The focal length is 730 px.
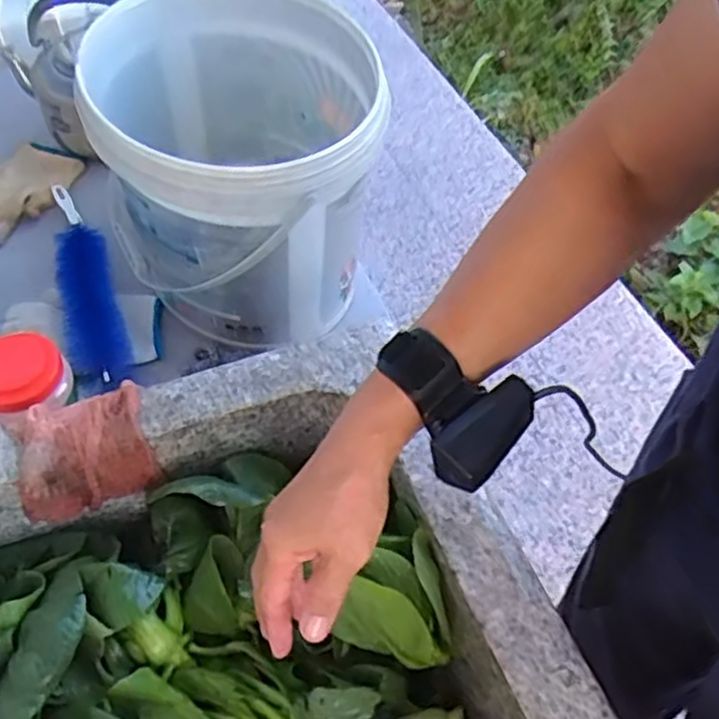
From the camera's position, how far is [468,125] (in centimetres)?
214.6

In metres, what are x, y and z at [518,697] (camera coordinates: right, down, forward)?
(0.103, 0.223, 0.502)

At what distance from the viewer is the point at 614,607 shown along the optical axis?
0.654m

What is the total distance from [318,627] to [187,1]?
0.724m

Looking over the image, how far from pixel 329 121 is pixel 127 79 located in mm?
256

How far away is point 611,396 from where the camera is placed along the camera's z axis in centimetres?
156.4

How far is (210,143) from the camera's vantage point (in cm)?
99.9

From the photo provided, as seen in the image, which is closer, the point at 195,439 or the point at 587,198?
the point at 587,198

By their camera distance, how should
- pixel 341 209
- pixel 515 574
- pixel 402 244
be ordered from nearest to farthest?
1. pixel 515 574
2. pixel 341 209
3. pixel 402 244

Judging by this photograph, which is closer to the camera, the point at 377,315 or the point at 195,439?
the point at 195,439

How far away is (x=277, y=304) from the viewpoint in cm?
77.1

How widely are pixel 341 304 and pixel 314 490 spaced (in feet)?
1.496

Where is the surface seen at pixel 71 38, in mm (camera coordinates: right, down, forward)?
(-419, -468, 1016)

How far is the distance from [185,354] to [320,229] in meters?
0.260

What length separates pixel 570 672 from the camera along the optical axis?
20.16 inches

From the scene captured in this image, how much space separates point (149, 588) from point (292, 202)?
14.12 inches

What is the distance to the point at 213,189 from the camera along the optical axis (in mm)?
642

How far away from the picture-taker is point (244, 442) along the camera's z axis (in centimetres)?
66.5

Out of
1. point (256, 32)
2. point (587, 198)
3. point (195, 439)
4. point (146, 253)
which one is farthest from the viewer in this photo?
point (256, 32)

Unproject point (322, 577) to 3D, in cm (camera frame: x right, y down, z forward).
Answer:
(-2.3, 12.8, 43.2)

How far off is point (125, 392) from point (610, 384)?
1187 millimetres

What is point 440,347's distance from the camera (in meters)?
0.431

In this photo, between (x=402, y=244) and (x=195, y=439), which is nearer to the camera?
(x=195, y=439)
